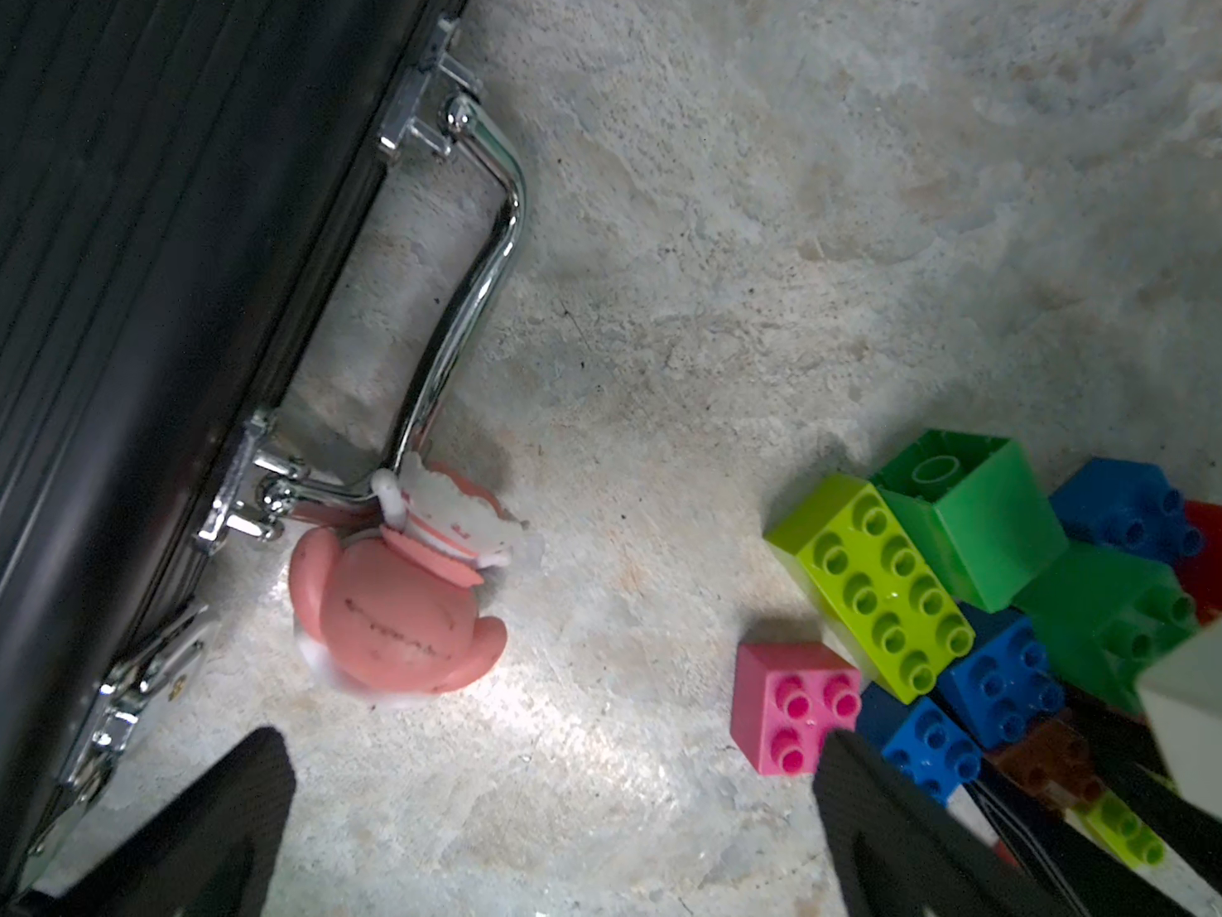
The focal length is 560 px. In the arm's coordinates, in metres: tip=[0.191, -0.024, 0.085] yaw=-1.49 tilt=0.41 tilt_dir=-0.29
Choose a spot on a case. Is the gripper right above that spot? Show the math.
Case: pixel (26, 309)
Spot straight below the gripper: (513, 582)
Error right in the picture ~ -0.085 m
Error up in the picture ~ 0.070 m
Picture right, in the arm's axes = (cos(yaw), sin(yaw)) = (cos(-1.49), sin(-1.49)) = (0.081, -0.997)
Picture up, in the arm's axes = (-sin(yaw), cos(yaw)) = (0.997, 0.081)
Move = error right * picture right + error up * picture up = -0.085 * (0.081, -0.997) + 0.070 * (0.997, 0.081) = (0.063, 0.090) m
New position = tip + move = (0.191, -0.024) + (0.063, 0.090) = (0.254, 0.066) m
Length of the move = sqrt(0.063**2 + 0.090**2) = 0.110 m
Lined up (within 0.02 m)? 0.110 >= 0.02, so no
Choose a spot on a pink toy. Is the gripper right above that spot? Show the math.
Pink toy: pixel (396, 612)
Spot straight below the gripper: (513, 582)
Error right in the picture ~ -0.030 m
Error up in the picture ~ 0.007 m (as if seen from straight overhead; perspective puts the point's pixel below the landing spot)
Picture right, in the arm's axes = (cos(yaw), sin(yaw)) = (cos(-1.49), sin(-1.49)) = (0.081, -0.997)
Picture up, in the arm's axes = (-sin(yaw), cos(yaw)) = (0.997, 0.081)
Move = error right * picture right + error up * picture up = -0.030 * (0.081, -0.997) + 0.007 * (0.997, 0.081) = (0.005, 0.030) m
New position = tip + move = (0.191, -0.024) + (0.005, 0.030) = (0.196, 0.006) m
Length of the move = sqrt(0.005**2 + 0.030**2) = 0.030 m
Lined up (within 0.02 m)? 0.030 >= 0.02, so no
